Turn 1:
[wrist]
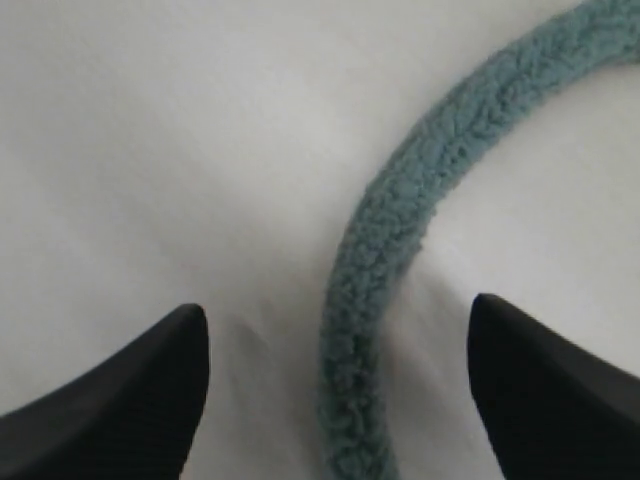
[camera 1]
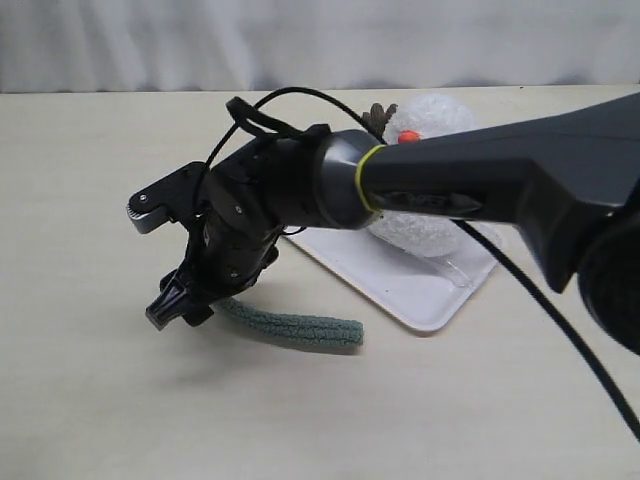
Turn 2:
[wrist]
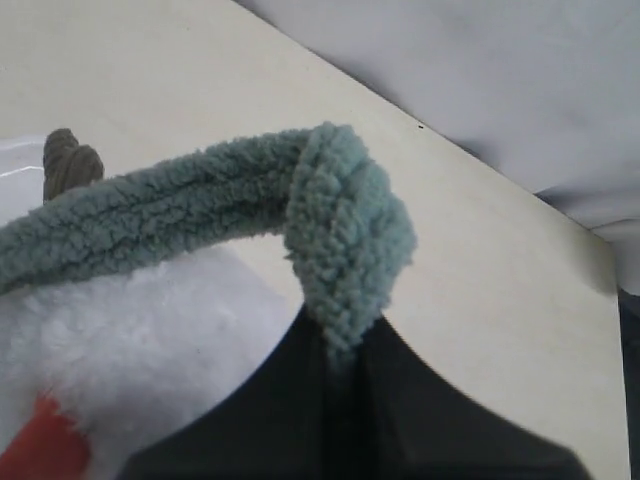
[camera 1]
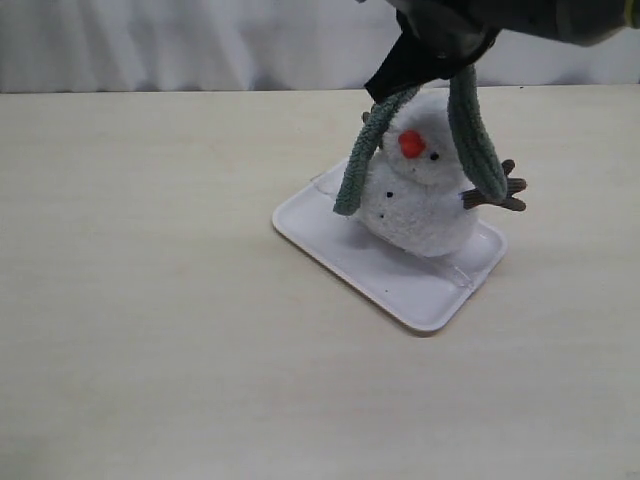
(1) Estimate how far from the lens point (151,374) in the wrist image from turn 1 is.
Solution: 9 centimetres.
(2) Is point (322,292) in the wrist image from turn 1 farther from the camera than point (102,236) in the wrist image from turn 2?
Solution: Yes.
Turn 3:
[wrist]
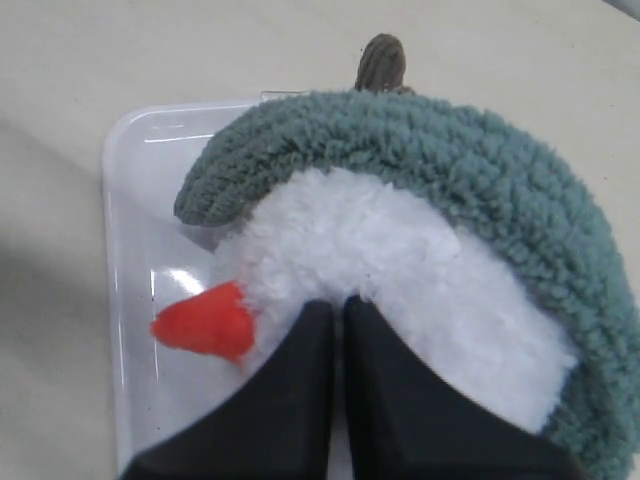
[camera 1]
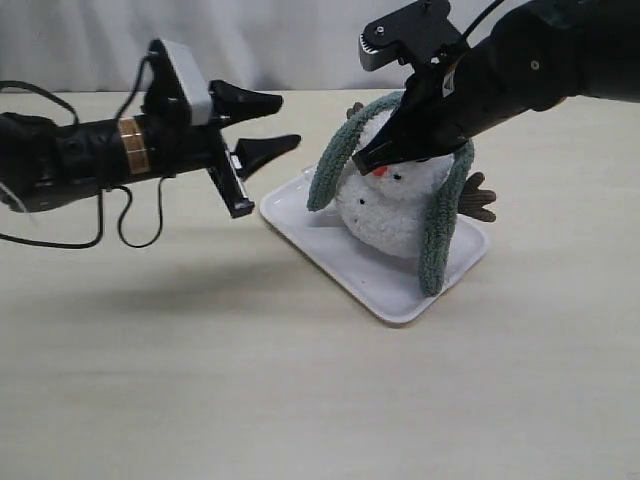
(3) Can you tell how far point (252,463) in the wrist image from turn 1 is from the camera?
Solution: 15 centimetres.
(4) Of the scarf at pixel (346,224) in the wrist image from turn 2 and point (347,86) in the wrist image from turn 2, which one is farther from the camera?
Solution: Point (347,86) in the wrist image from turn 2.
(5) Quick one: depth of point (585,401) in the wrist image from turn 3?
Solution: 12 centimetres.
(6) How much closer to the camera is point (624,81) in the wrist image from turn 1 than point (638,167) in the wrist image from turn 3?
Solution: 19 centimetres.
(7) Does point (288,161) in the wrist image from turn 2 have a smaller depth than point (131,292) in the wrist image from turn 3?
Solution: Yes.
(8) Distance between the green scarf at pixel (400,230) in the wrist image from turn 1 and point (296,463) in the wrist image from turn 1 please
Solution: 8 centimetres.
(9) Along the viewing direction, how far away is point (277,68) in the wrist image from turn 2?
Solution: 46 centimetres.
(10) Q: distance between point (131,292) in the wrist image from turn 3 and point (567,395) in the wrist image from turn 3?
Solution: 23 centimetres.
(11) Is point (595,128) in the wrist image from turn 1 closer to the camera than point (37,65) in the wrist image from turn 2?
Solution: Yes.
